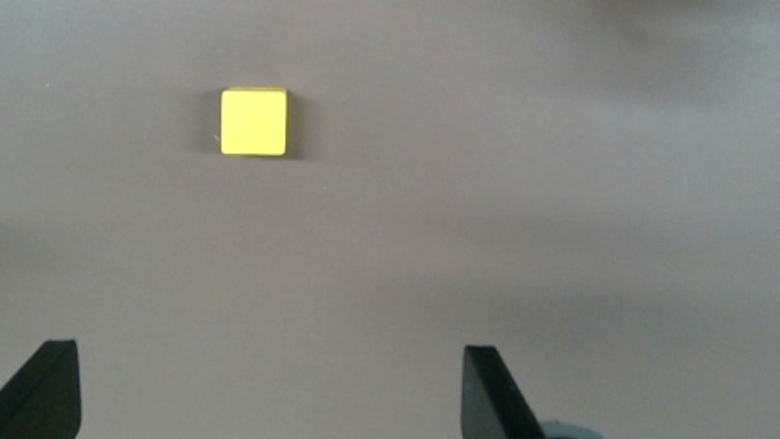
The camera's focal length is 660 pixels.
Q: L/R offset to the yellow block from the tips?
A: 3.6 centimetres to the left
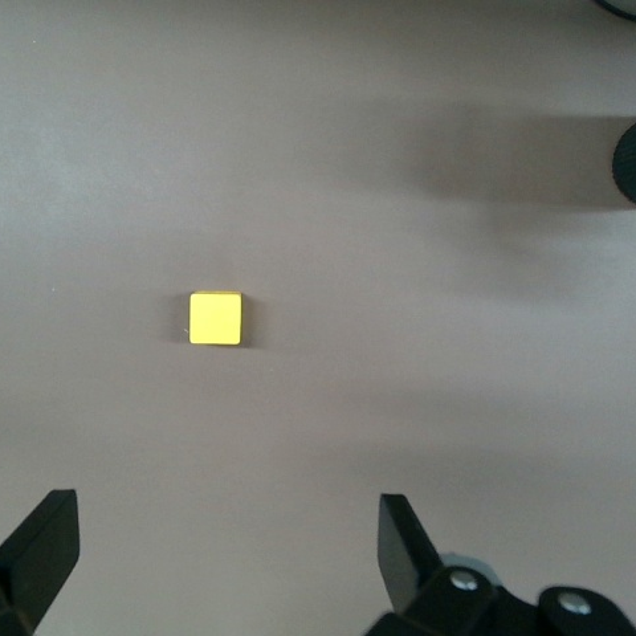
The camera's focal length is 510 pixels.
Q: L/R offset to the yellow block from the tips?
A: 3.6 centimetres to the left
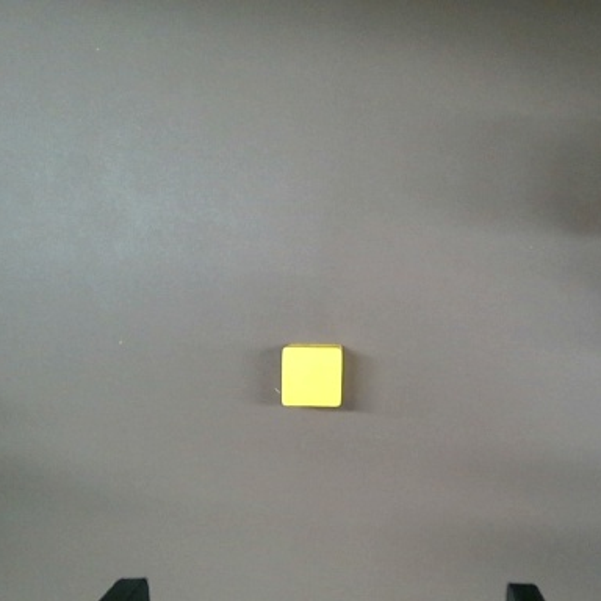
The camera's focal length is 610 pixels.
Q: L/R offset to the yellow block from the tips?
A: 3.6 centimetres to the left
